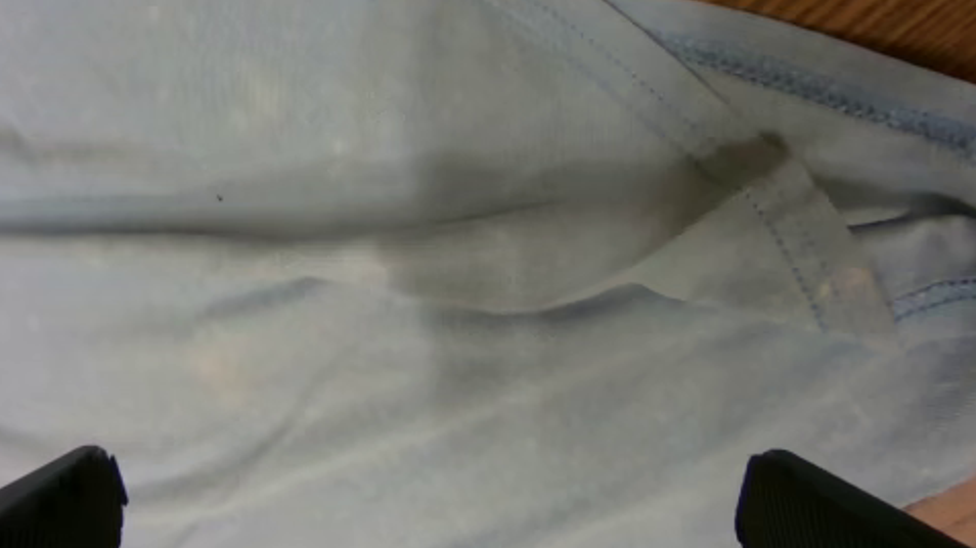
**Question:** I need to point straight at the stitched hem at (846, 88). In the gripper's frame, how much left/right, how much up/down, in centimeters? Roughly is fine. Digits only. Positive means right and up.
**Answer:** [10, 4]

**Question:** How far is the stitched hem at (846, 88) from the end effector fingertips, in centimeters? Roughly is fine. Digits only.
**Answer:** 13

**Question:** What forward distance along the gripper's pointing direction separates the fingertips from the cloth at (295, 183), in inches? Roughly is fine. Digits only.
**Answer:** 5

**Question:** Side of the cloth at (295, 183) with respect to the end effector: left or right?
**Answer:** left

